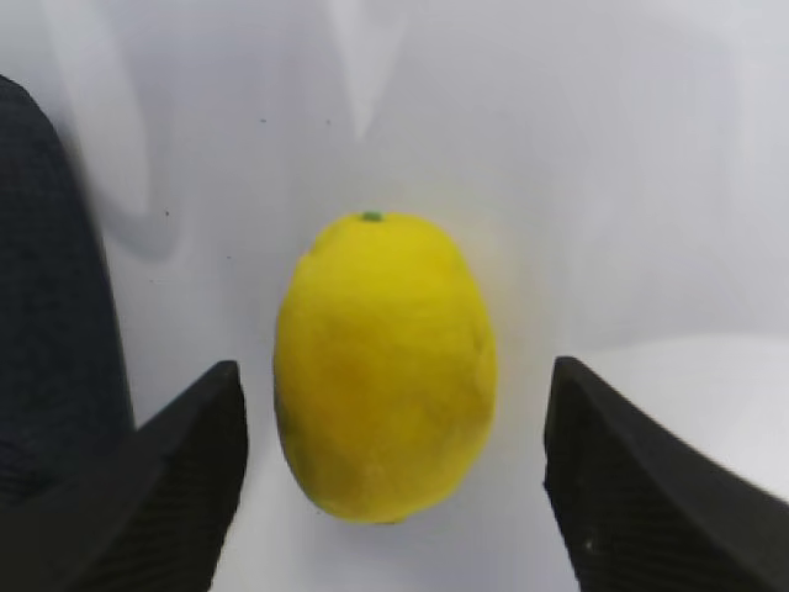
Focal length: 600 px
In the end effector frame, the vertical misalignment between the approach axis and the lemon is 0.5 in up.
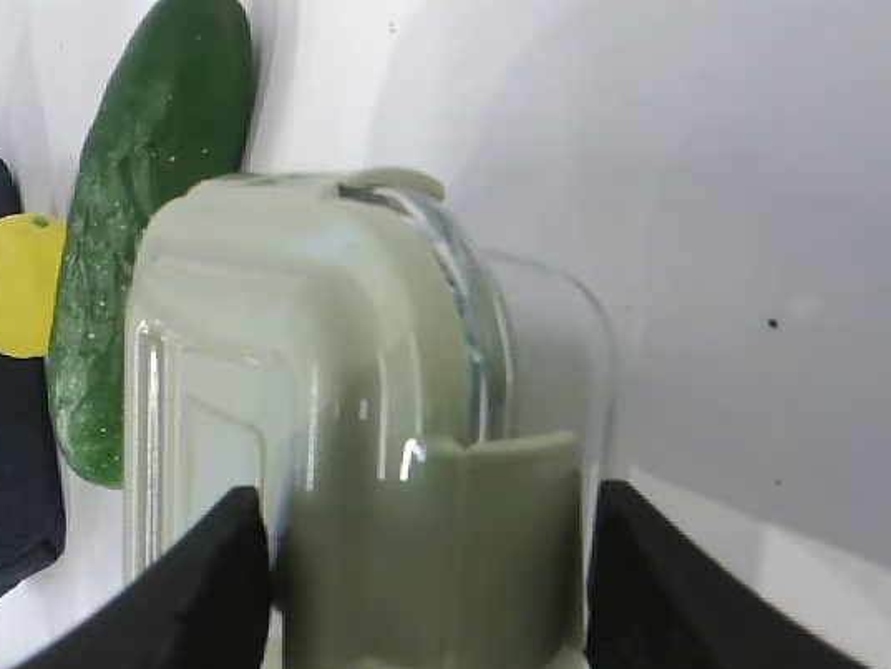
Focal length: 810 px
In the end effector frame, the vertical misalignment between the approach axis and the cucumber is 1.5 in up.
